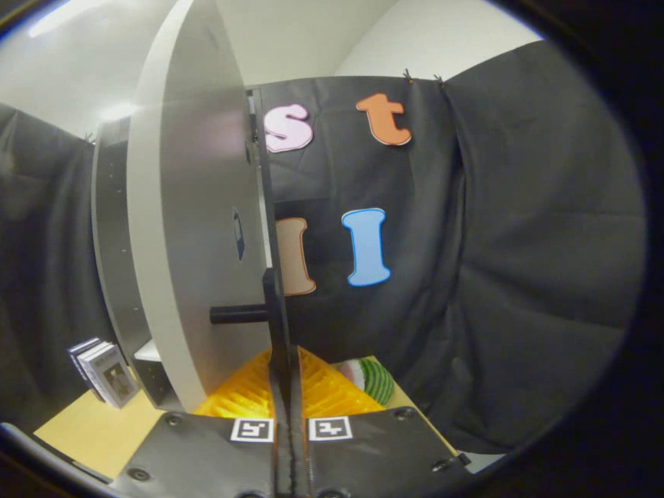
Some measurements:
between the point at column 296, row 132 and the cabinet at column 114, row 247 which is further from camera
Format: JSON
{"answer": "point at column 296, row 132"}
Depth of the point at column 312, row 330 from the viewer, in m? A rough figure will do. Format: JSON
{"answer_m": 0.92}
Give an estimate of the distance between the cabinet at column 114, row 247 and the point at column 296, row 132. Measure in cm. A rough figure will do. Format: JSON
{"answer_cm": 76}
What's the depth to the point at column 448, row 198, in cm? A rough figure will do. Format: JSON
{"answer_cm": 85}
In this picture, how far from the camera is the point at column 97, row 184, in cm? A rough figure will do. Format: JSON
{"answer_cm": 32}
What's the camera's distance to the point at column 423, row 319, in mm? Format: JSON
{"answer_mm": 954}
